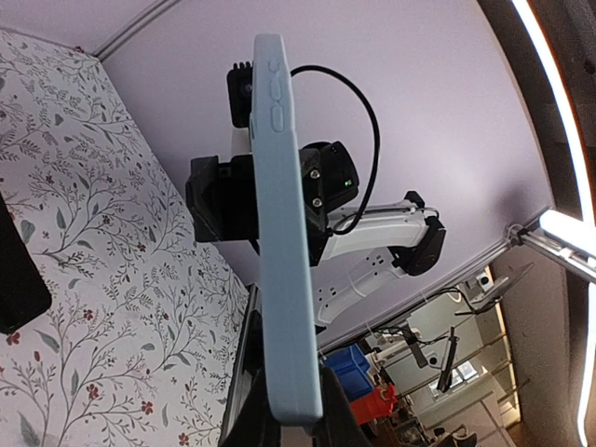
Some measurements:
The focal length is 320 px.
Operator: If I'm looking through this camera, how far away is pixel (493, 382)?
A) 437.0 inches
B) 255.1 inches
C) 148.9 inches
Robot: C
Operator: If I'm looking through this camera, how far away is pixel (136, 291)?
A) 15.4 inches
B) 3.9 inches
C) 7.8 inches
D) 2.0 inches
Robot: A
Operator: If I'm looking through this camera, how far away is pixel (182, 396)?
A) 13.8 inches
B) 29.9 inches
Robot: A
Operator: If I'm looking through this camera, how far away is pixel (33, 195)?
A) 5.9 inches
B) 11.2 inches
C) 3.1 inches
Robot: B
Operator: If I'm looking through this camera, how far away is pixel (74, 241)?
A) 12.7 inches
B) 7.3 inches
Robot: A
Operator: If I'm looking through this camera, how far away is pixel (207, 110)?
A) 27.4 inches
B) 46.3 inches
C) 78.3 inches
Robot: A
